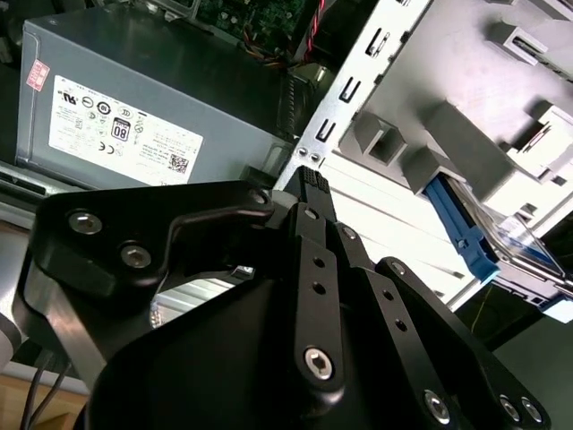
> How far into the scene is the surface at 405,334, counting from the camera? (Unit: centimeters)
8.2
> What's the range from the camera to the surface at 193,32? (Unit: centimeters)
27.2
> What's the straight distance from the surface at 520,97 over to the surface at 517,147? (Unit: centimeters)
5.1
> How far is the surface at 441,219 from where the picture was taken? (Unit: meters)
0.307
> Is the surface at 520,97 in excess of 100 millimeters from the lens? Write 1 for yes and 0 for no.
1
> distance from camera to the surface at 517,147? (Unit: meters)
0.350
